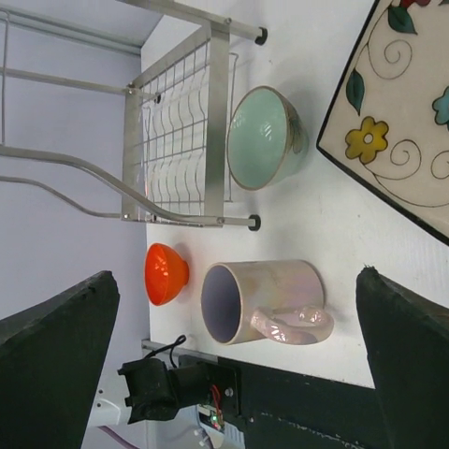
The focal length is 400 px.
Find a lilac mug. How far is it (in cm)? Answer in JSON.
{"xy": [262, 296], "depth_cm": 40.1}
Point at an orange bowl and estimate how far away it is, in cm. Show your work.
Pixel: (165, 266)
Edges: (166, 245), (166, 303)
Size in the image = 303 - 245 = 58 px
True size ≈ 10.1 cm
Depth = focal length * true size / size in the image = 400 * 10.1 / 58 = 69.7 cm
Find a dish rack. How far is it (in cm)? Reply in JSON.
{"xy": [187, 189], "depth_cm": 74.1}
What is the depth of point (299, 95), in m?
0.50
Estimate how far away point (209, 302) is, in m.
0.46
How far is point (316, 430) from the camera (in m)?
0.47
